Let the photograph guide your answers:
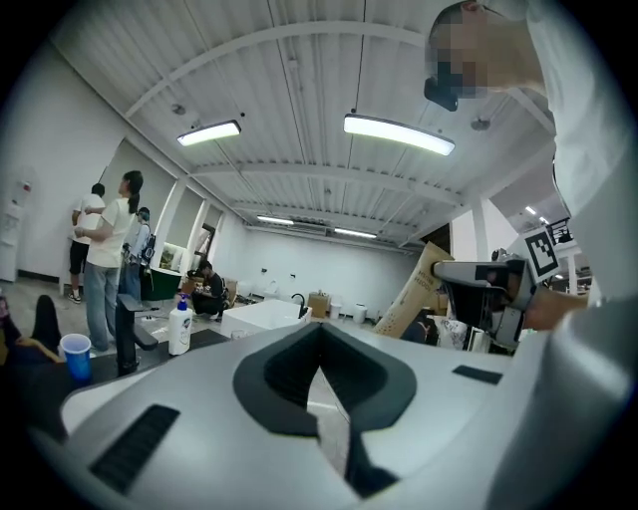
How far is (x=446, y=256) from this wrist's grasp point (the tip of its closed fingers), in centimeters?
20.2

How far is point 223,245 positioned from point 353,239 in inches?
162.61

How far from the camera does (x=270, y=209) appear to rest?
13.420ft

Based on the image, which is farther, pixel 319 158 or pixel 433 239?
pixel 433 239

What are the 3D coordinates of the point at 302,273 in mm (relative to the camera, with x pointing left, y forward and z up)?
(511, 4688, -659)

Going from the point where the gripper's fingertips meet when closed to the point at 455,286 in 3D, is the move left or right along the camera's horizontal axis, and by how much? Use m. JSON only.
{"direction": "right", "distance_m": 0.191}

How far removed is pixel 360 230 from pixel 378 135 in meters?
3.19

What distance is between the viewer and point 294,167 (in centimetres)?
232.4

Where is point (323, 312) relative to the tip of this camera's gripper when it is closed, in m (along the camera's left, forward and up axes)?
(-0.123, 3.918, -1.616)

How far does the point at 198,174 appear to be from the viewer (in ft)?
8.33

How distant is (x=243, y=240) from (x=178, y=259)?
2.18 meters

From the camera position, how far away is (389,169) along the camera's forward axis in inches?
81.78

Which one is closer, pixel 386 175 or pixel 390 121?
pixel 390 121

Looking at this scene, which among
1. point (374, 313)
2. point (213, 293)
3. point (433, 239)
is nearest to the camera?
point (213, 293)

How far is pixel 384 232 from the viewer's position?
4282 millimetres

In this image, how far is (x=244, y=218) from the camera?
4765 millimetres

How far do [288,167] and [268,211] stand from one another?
202.2 centimetres

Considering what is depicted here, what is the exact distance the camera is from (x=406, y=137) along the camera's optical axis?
1.17 m

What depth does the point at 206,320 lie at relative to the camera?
2075mm

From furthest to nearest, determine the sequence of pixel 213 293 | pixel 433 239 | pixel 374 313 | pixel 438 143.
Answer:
pixel 374 313 → pixel 433 239 → pixel 213 293 → pixel 438 143

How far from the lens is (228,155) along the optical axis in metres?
2.26

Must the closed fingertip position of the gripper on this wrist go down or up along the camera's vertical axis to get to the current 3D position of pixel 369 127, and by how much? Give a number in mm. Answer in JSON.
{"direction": "up", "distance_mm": 1274}

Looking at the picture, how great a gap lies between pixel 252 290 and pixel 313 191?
3.67 meters

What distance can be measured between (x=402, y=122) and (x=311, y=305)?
165.56 inches

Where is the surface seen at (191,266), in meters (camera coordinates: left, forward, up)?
(3.648, 3.582, -0.402)

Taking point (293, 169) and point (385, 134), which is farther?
point (293, 169)

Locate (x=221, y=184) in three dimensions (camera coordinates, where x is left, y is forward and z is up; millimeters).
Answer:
(2495, 3303, 1750)
